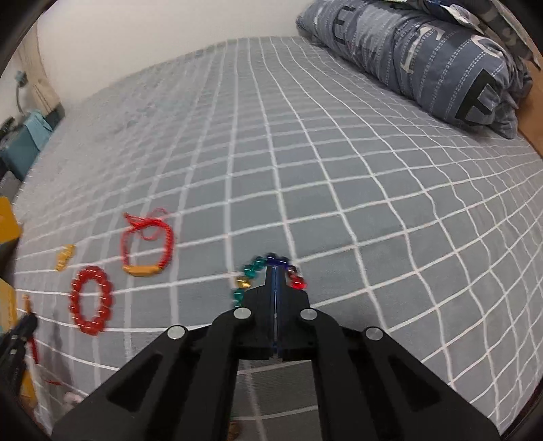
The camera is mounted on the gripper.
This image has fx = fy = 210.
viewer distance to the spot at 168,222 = 185 mm.
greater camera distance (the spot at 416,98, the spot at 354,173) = The spot at 416,98.
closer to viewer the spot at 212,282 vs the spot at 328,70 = The spot at 212,282.
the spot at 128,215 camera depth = 189 mm.
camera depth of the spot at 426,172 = 193 mm.
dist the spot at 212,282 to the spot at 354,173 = 170 mm.
